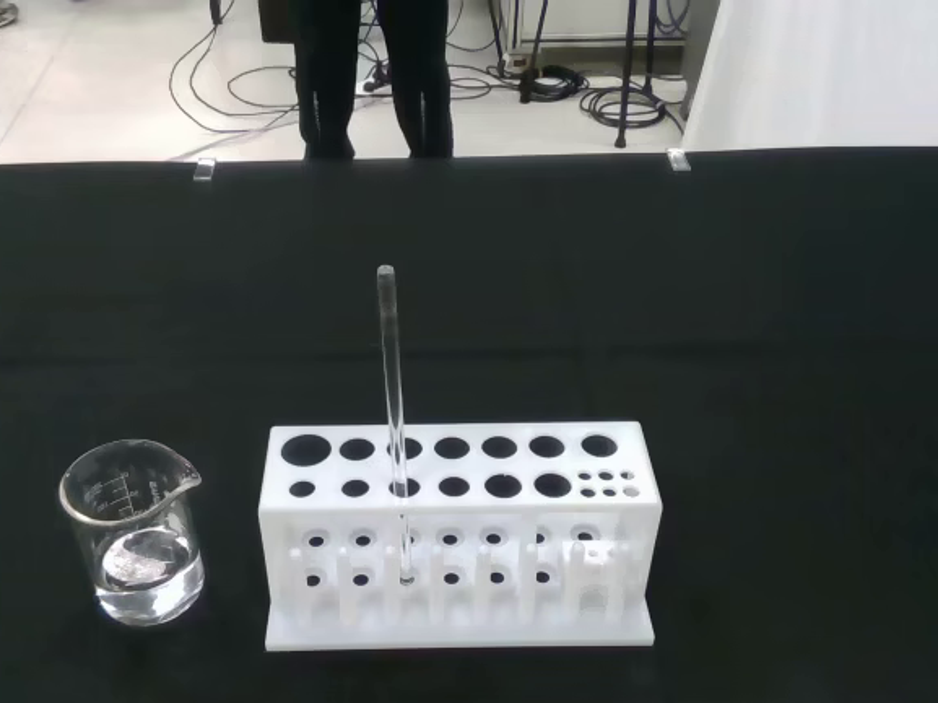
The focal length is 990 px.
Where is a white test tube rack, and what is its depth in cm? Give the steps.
Location: (535, 516)
Endpoints: (262, 538), (656, 533)
Span in pixels = √((656 − 262)² + (538 − 533)²) = 394 px
True span ≈ 22.6 cm
Distance = focal length × true span / span in pixels = 990 × 22.6 / 394 = 56.8 cm
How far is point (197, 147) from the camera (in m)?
2.609
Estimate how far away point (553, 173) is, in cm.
103.7
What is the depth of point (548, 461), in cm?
58.5
